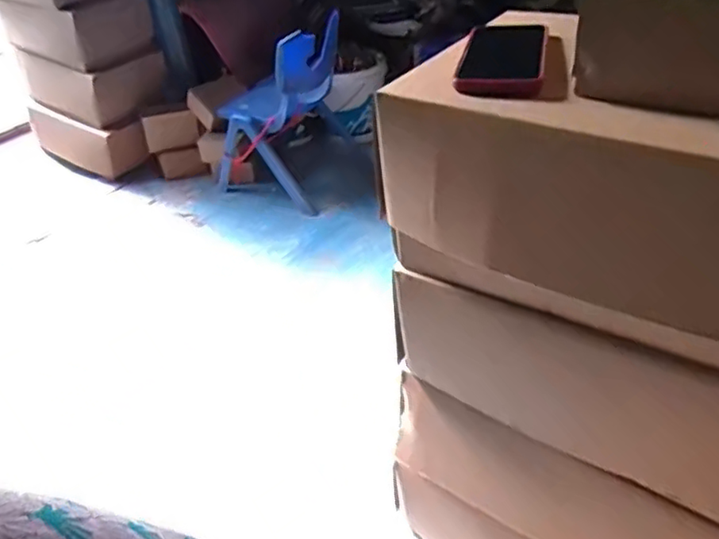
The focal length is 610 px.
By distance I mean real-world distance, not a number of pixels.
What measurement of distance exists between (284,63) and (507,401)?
41.04 inches

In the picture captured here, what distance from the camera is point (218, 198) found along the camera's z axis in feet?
5.572

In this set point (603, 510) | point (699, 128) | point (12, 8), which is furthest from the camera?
point (12, 8)

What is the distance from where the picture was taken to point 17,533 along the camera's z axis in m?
0.160

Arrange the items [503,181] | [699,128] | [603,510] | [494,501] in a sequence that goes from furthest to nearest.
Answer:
1. [494,501]
2. [603,510]
3. [503,181]
4. [699,128]

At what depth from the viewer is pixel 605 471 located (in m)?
0.647

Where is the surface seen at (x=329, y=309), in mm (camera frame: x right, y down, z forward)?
(-76, 98, 1562)

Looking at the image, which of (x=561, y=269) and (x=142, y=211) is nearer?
(x=561, y=269)

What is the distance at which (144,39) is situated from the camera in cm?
170.7

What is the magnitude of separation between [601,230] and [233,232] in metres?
1.237

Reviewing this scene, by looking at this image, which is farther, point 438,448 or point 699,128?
point 438,448

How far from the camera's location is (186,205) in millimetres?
1689

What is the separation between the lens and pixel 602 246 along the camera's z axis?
1.740ft

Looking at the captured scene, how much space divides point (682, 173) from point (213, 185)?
1.402 m

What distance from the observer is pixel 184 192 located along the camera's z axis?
1736 mm

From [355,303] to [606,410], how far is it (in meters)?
0.963

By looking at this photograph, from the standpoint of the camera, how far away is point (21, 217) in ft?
5.677

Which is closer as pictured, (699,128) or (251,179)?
(699,128)

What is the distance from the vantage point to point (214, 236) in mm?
1639

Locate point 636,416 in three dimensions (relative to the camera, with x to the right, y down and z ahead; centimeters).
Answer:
(26.2, 13.8, 59.3)

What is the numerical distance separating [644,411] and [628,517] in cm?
15.7

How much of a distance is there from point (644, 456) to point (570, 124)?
0.338 meters

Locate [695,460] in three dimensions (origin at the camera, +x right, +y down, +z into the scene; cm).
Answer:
(30.4, 17.2, 57.1)
